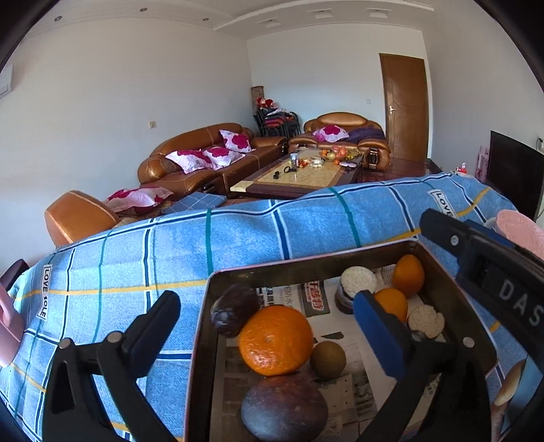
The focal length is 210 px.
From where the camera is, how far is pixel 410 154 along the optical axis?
3.120 metres

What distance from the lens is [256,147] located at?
3.028 meters

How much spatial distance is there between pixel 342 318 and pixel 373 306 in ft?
0.289

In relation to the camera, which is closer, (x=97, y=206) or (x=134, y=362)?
(x=134, y=362)

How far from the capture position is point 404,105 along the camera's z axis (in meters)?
2.686

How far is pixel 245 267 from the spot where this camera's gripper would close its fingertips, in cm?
4.5

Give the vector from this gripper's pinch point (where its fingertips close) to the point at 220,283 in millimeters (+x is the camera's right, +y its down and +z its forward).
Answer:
(-39, 9, 44)

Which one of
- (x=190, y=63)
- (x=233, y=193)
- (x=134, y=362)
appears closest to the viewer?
(x=134, y=362)

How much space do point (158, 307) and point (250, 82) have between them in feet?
15.259

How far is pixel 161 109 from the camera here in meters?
2.095

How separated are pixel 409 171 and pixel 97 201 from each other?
12.665ft

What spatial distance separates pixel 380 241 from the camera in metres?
0.204

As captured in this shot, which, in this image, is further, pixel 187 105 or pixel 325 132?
pixel 325 132

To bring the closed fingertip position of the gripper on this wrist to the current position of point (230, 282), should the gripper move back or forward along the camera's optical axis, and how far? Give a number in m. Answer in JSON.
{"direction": "forward", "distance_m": 0.049}

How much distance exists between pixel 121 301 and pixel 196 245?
0.384 feet

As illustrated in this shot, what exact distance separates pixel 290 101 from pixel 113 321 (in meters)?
4.350

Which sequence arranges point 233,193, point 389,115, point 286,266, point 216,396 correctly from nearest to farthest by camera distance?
point 216,396, point 286,266, point 233,193, point 389,115

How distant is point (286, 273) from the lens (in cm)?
18.0

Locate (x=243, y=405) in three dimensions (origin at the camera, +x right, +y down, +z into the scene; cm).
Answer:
(-1.2, 9.5, 8.5)

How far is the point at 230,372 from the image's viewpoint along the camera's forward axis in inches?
5.30

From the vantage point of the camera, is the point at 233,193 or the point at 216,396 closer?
the point at 216,396

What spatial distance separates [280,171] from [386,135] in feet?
9.860

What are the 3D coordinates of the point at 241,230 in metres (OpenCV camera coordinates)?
(-0.025, -0.002, 0.218)

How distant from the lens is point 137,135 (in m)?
1.925

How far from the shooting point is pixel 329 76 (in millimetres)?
2962

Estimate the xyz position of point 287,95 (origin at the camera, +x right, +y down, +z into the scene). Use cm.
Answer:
(43.0, -272.3, 348.3)

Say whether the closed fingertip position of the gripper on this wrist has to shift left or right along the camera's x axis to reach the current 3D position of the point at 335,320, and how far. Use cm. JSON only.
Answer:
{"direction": "right", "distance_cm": 6.0}
